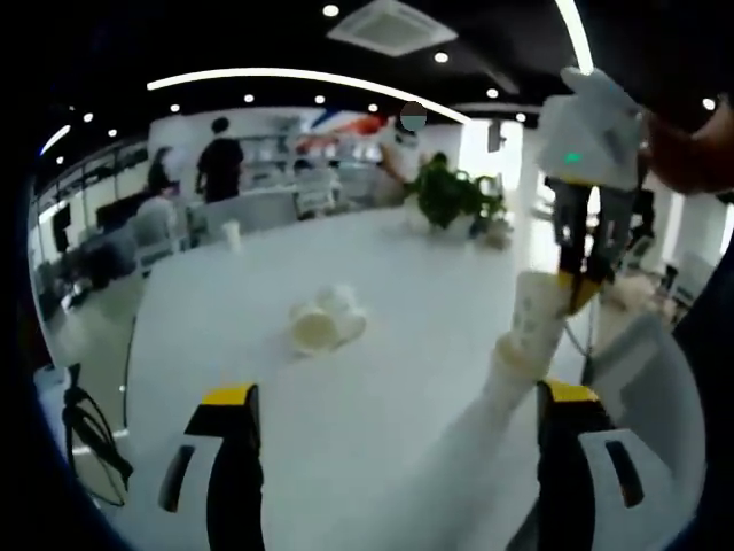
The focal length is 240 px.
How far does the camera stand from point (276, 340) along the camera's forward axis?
0.37 m

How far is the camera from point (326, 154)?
470.1 centimetres

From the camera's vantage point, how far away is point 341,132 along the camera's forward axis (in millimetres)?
4703

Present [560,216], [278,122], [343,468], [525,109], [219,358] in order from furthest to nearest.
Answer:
[278,122]
[525,109]
[219,358]
[343,468]
[560,216]

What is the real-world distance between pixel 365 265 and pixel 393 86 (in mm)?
4853

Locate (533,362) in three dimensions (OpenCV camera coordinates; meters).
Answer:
(0.147, 0.083, 0.214)

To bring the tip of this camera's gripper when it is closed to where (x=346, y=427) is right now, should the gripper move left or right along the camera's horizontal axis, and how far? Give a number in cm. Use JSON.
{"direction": "left", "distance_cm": 5.1}

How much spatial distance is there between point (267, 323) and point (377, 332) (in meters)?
0.21

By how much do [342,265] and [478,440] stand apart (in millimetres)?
542

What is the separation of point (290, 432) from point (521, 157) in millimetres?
5818

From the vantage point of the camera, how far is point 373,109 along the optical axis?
4.85 metres

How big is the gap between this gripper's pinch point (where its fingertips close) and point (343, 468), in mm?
171

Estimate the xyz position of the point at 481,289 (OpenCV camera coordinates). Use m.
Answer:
(0.217, 0.020, 0.571)

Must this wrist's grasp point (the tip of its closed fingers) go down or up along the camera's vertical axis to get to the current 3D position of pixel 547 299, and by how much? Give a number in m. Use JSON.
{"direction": "up", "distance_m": 0.035}

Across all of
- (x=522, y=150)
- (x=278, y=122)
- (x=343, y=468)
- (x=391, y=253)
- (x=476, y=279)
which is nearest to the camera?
(x=343, y=468)

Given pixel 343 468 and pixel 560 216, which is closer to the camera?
pixel 560 216

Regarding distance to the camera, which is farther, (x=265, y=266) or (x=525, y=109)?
(x=525, y=109)

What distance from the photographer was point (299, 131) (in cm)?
418.0

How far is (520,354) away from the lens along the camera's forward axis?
224 millimetres

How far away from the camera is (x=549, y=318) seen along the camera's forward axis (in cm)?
19.2

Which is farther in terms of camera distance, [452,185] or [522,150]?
[522,150]

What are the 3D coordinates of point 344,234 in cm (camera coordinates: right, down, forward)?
(-18.7, -18.4, 93.7)

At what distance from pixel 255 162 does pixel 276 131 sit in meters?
0.79

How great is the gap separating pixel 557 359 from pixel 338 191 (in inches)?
118.95

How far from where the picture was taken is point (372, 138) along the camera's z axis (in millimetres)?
5119

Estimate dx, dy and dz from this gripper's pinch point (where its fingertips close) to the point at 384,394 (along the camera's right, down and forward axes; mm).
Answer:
(-7, 97, 174)

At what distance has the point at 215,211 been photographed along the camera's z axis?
0.82 meters
